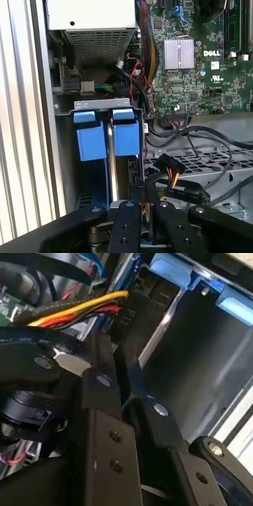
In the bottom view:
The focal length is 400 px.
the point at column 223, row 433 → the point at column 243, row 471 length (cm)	6
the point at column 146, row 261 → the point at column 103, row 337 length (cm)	4
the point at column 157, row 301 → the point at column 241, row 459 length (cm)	26
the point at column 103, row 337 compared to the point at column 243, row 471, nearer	point at column 243, row 471
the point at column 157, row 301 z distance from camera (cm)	17
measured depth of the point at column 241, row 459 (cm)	38
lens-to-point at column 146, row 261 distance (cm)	16
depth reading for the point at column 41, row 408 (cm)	11
